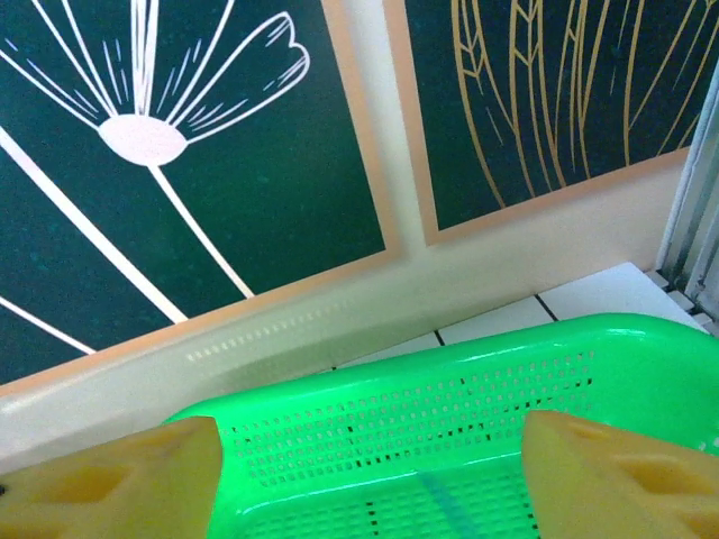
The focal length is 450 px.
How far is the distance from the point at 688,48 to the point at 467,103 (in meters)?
0.153

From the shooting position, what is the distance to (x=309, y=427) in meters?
0.293

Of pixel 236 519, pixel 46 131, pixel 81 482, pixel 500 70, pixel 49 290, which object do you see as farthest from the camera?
pixel 236 519

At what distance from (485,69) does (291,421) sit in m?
0.252

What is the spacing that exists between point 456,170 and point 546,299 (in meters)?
0.174

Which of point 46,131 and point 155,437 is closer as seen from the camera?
point 155,437

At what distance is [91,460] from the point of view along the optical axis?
0.236 feet

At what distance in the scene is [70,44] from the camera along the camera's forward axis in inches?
8.22

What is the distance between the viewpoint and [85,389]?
34.8cm

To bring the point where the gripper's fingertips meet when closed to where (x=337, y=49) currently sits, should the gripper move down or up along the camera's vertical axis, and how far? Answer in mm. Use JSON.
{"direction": "up", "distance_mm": 156}

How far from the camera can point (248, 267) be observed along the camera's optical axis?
317 mm

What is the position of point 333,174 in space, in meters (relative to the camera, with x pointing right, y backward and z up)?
(-0.017, -0.286, 0.064)

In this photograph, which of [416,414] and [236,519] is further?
[236,519]

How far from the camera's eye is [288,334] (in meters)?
0.365

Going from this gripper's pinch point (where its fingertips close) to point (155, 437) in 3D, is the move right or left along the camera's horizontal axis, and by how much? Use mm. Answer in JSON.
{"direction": "left", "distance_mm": 39}

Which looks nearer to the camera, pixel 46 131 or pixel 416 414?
pixel 46 131

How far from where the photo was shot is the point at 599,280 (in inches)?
16.06

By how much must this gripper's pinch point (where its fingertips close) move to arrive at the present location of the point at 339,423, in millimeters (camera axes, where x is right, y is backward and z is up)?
(-15, -200, -64)

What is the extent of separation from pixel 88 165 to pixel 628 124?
356 mm

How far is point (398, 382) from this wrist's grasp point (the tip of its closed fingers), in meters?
0.187

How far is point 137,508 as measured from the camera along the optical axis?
63mm

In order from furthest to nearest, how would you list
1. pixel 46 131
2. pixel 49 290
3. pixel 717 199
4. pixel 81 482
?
pixel 717 199
pixel 49 290
pixel 46 131
pixel 81 482

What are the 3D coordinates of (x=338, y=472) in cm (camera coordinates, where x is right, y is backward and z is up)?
(-1.5, -31.5, -14.1)

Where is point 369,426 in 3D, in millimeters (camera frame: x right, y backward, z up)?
(7, -296, -101)

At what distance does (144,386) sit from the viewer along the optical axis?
0.361 meters

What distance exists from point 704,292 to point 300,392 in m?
0.363

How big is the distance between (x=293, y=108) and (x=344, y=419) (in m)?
0.196
